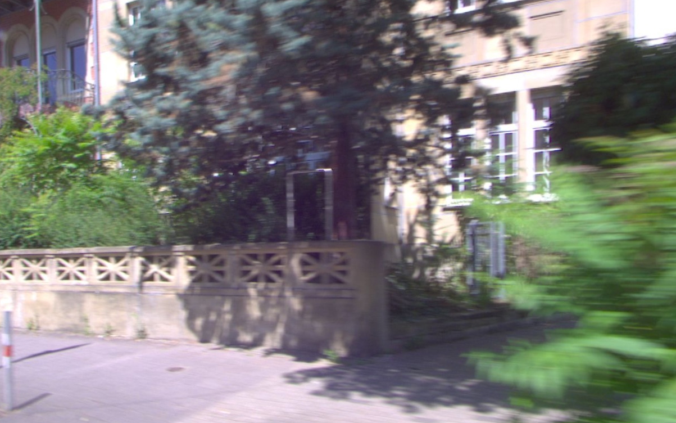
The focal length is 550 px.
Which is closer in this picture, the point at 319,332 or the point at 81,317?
the point at 319,332

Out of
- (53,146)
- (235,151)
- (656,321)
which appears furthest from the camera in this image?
(53,146)

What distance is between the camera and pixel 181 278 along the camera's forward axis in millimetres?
7935

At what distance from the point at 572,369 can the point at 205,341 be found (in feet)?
15.3

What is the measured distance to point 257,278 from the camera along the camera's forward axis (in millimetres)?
8331

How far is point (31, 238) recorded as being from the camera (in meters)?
9.88

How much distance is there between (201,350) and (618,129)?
537cm

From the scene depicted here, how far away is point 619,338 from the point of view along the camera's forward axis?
2.23m

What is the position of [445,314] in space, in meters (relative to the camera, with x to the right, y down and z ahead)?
(1.50, 1.39, 7.87)

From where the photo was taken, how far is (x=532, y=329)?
29.1 feet

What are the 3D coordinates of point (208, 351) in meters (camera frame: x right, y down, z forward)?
(-1.74, 1.80, 7.14)

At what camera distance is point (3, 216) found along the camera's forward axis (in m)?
9.91

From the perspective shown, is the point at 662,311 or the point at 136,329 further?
the point at 136,329

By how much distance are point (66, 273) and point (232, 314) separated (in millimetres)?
3402

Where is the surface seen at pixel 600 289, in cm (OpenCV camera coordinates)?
(118, 35, 264)

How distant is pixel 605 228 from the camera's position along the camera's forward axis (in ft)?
8.81

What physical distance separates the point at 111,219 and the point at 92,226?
1.13 feet

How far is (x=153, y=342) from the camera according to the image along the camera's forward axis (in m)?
7.85

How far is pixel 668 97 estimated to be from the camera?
5322mm

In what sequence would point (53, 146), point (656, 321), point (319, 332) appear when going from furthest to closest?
point (53, 146), point (319, 332), point (656, 321)

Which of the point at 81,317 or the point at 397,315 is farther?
the point at 81,317

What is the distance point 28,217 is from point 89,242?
226 centimetres

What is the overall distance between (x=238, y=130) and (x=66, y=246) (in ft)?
16.0
